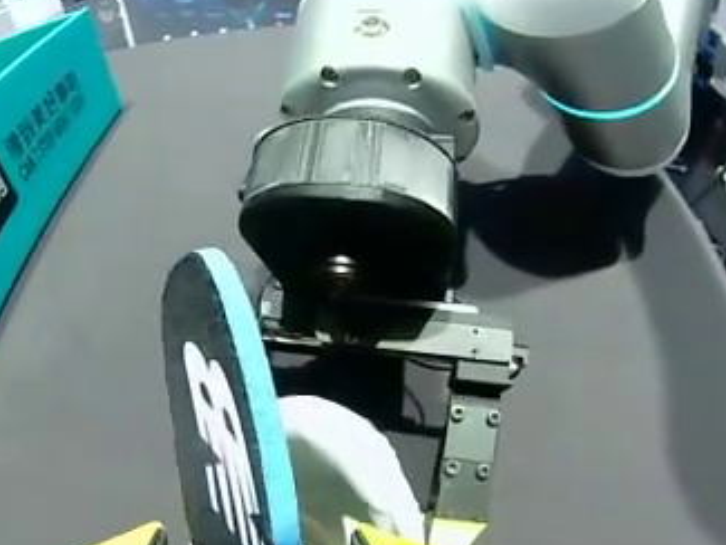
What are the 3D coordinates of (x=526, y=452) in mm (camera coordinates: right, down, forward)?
(90, 91, 230)

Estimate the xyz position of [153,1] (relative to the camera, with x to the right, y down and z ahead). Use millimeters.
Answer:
(-2009, -3001, 4075)

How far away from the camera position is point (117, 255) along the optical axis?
32.3cm

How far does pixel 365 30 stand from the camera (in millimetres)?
191

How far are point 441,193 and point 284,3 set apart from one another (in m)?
4.254

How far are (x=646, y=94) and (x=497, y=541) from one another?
0.243 metres

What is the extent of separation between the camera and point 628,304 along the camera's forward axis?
305 mm

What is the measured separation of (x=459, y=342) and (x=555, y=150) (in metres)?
0.345

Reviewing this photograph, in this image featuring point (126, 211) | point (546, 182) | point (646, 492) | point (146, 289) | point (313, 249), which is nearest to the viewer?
point (313, 249)

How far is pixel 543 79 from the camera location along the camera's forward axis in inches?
9.10

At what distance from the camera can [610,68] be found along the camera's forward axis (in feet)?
0.658

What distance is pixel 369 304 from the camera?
0.566 feet

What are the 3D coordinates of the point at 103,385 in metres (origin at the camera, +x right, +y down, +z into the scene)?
(-0.154, 0.064, 0.247)

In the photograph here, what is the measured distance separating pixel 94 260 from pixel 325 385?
20.8 cm

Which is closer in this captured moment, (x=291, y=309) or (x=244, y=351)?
(x=244, y=351)

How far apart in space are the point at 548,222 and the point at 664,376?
148 mm

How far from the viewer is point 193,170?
0.395 m

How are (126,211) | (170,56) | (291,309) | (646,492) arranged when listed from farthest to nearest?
(170,56), (126,211), (646,492), (291,309)

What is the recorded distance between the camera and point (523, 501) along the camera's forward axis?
21.1 centimetres

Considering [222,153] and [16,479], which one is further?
[222,153]

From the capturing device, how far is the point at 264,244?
0.144 metres

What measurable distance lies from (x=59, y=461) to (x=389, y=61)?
26.6 cm

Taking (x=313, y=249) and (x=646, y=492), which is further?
(x=646, y=492)
